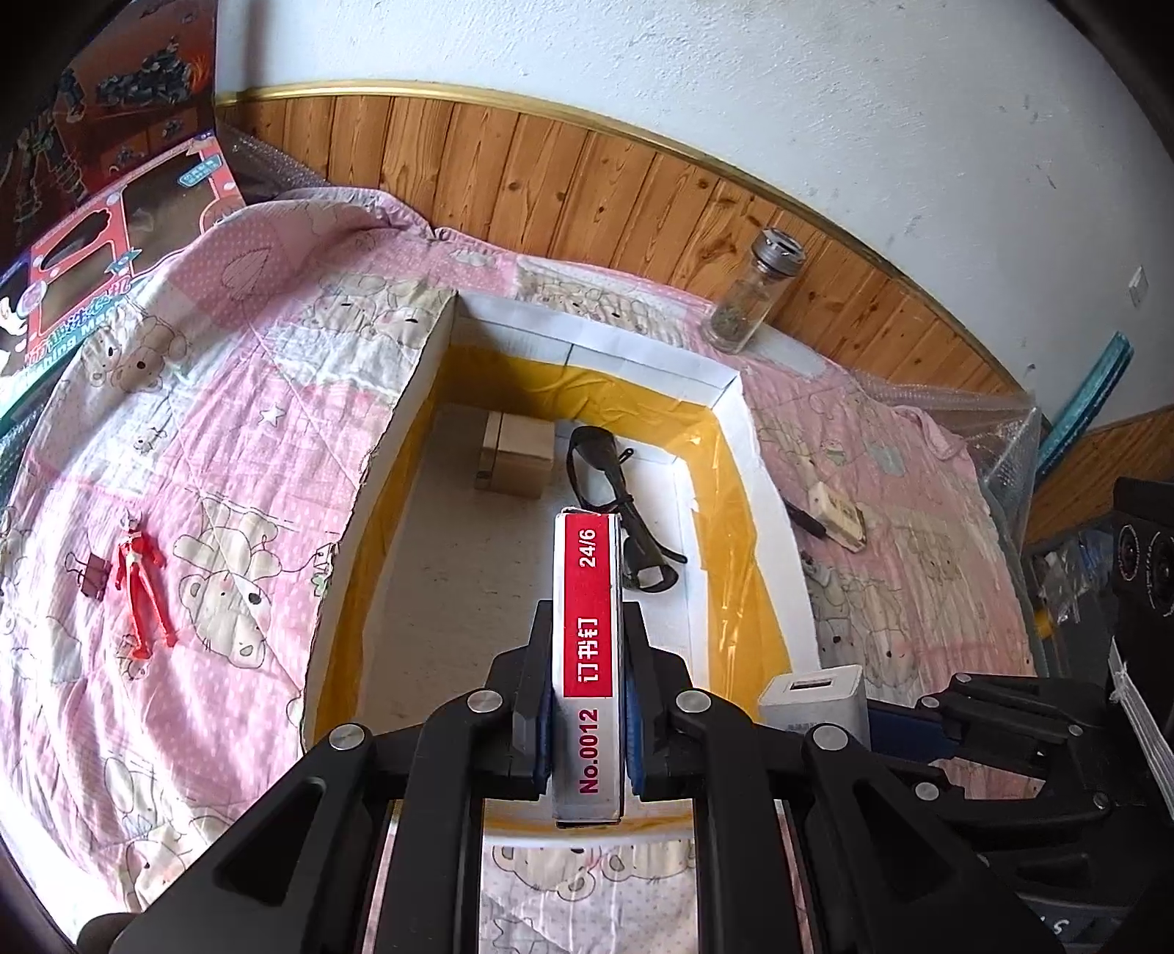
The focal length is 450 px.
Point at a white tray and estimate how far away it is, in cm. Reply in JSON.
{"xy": [723, 412], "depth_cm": 34.1}
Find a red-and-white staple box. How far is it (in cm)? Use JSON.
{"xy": [588, 661], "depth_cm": 8.8}
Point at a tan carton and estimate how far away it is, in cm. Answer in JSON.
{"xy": [514, 459], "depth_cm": 31.2}
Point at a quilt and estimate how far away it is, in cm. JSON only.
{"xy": [221, 456], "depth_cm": 27.4}
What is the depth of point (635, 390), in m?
0.347
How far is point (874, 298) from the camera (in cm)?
57.3
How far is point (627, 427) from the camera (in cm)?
38.1
